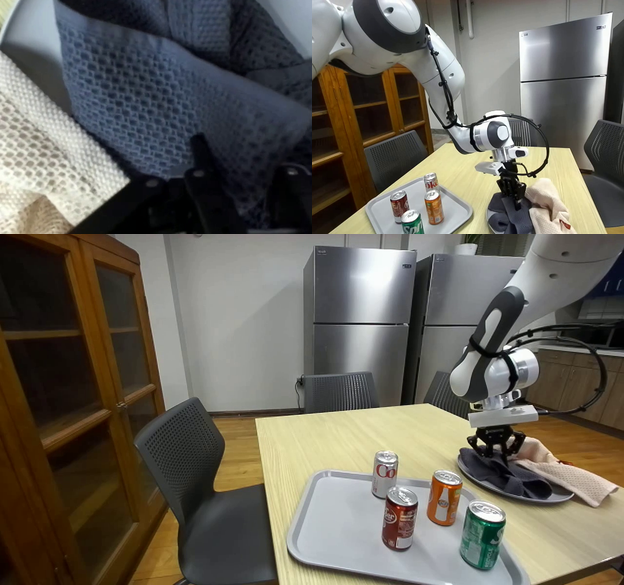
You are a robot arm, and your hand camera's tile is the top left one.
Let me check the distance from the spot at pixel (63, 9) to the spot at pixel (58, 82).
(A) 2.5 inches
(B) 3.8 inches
A
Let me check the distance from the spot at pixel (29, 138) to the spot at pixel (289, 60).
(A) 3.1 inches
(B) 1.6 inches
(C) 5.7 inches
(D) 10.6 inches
C
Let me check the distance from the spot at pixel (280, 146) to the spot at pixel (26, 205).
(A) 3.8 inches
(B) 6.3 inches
B
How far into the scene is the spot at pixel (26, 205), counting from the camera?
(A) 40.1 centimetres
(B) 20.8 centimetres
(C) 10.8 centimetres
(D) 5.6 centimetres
B
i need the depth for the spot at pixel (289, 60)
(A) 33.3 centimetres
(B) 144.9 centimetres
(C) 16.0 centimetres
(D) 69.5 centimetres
C
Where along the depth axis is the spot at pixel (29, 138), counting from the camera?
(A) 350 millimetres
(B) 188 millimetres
B
